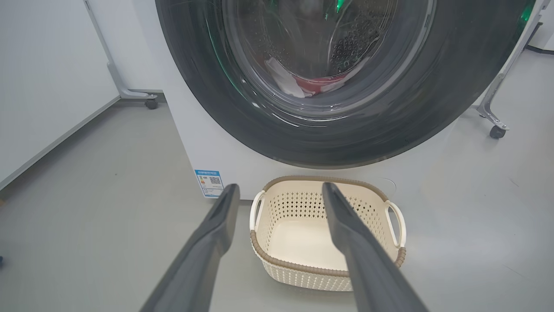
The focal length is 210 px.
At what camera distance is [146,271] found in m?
0.410

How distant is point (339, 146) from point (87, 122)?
886 mm

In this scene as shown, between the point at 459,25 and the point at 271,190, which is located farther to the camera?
the point at 271,190

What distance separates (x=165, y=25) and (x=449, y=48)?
367 mm

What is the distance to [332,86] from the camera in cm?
37.5

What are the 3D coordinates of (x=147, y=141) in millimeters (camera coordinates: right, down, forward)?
(-435, -27, 704)

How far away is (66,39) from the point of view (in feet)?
2.065

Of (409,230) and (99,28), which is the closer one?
(409,230)

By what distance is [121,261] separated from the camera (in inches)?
16.53

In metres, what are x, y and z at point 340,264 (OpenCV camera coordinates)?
(0.126, 0.230, 0.425)

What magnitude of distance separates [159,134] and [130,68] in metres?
0.303

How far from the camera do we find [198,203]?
532 mm

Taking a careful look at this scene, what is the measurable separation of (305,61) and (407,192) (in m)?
0.366

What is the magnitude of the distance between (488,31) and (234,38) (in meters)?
0.326

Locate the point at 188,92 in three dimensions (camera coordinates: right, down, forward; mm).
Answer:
(-151, -97, 358)

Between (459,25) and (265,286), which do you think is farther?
(265,286)

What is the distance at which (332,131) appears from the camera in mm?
357

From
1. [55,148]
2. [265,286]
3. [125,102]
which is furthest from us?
[125,102]

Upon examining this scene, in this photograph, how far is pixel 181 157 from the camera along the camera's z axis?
2.145 feet

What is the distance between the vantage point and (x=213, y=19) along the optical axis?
0.932 ft

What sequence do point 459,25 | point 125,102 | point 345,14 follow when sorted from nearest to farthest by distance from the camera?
point 459,25, point 345,14, point 125,102

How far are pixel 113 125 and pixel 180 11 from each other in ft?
2.319

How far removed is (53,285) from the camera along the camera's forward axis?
0.378m
